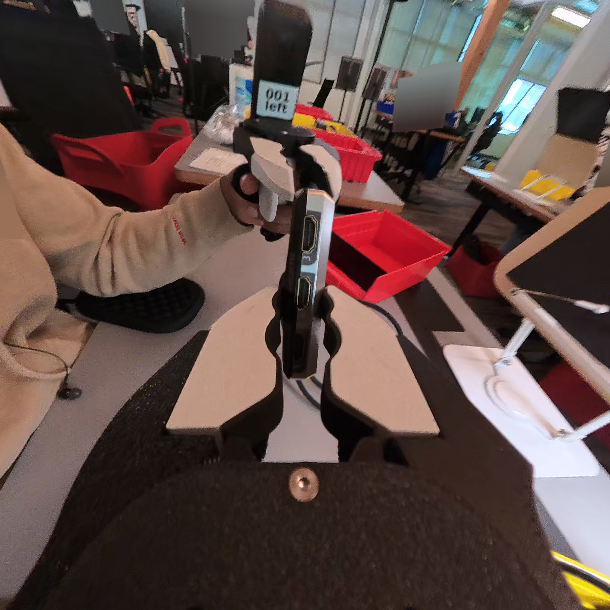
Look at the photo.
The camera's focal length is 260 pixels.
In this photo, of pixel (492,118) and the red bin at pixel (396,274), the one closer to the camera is the red bin at pixel (396,274).
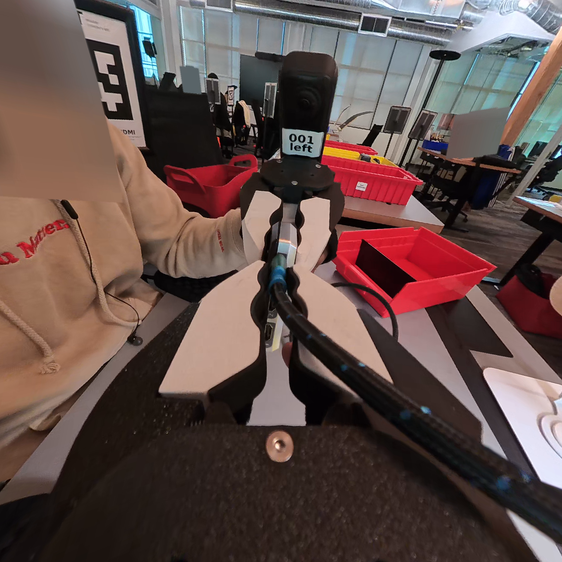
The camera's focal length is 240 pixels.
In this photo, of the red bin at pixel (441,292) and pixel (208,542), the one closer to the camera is pixel (208,542).
